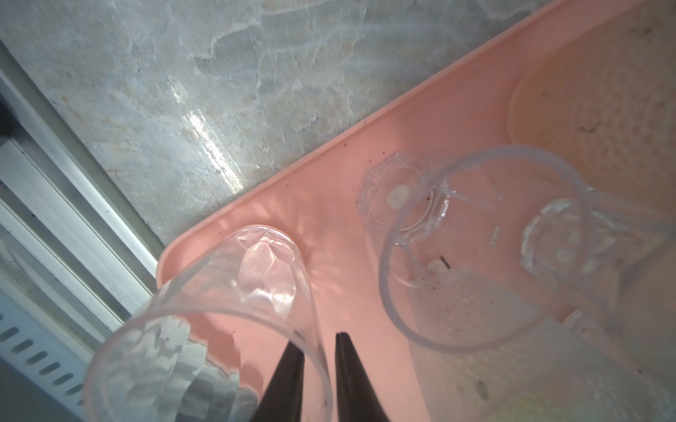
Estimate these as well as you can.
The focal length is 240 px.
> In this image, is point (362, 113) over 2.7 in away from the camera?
Yes.
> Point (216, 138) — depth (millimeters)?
It's about 125 mm away.
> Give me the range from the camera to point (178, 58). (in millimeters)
114 mm from the camera.
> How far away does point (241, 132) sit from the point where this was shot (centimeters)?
I'd estimate 12.5 cm.
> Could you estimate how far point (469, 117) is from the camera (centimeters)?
It's 12.6 cm away.
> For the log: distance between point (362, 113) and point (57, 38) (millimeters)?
Approximately 146 mm.
